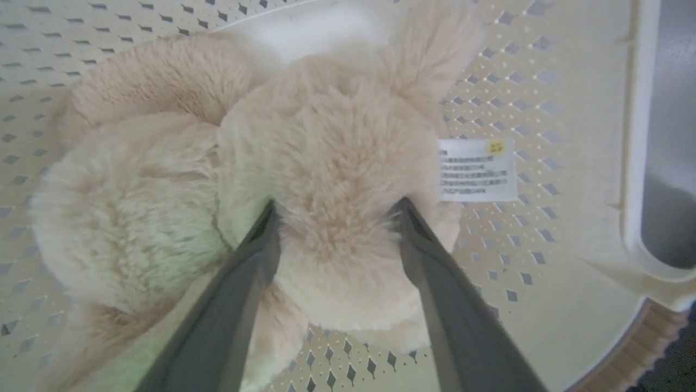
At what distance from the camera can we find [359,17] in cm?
17.9

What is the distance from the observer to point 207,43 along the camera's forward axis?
16.1 cm

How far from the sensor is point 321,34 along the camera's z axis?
0.184 metres

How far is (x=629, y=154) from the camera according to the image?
8.9 centimetres

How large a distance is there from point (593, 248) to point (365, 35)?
6.97 inches

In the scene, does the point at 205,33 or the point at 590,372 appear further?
the point at 205,33

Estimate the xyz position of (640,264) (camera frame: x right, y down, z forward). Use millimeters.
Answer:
(112, 29, 95)

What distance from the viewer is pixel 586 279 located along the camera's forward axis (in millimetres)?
113

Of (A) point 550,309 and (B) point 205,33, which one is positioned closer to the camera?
(A) point 550,309

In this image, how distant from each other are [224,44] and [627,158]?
20.7 cm

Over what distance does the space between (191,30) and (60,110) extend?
0.092 metres

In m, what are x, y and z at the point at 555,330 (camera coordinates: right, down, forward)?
(0.098, 0.065, 0.119)

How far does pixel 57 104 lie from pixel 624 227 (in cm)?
28.9

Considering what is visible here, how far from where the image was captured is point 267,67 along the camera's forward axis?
18.6 centimetres

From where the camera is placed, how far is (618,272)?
0.102 meters

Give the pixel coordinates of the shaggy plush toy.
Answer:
[325, 135]

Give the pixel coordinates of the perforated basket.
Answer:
[565,81]

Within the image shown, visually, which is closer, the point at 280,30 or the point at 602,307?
the point at 602,307

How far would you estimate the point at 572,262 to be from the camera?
11.9cm
